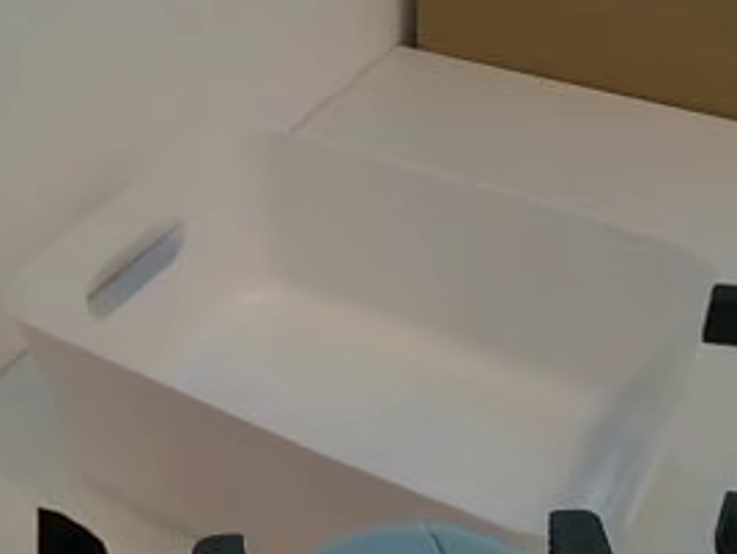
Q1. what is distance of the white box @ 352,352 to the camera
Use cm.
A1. 63.4 cm

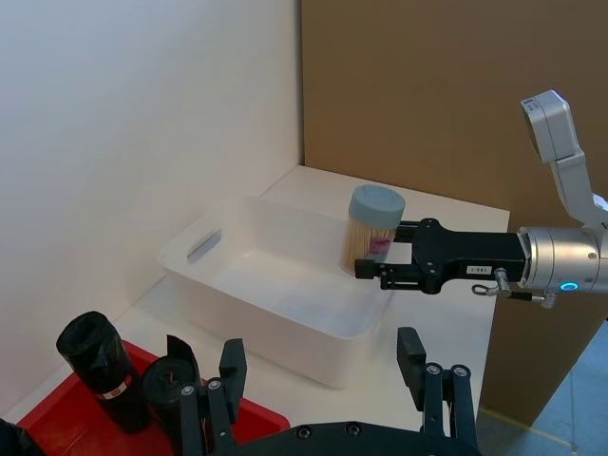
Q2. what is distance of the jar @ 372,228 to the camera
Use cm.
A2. 34.0 cm

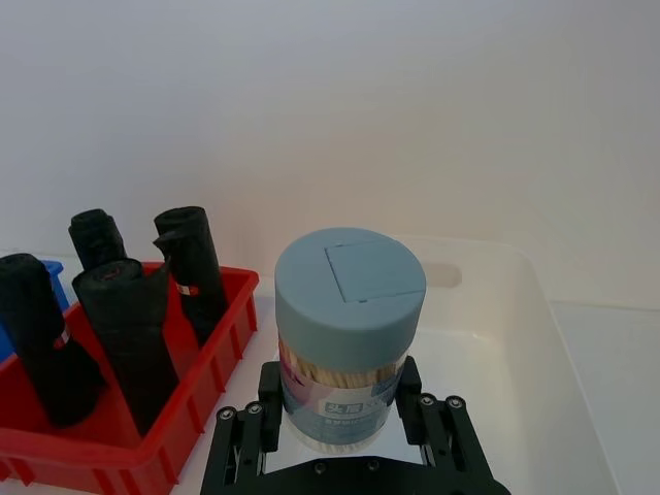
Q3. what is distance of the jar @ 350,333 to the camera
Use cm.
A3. 10.8 cm

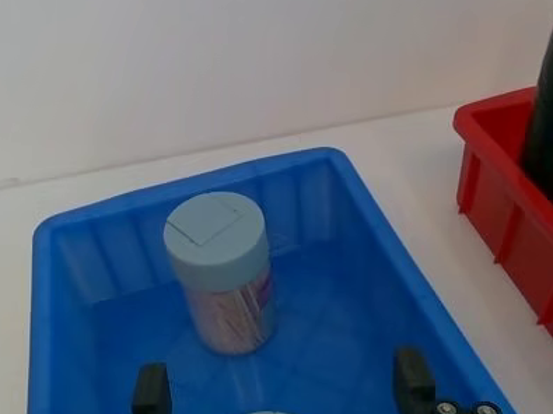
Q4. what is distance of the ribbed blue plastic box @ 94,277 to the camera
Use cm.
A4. 30.9 cm

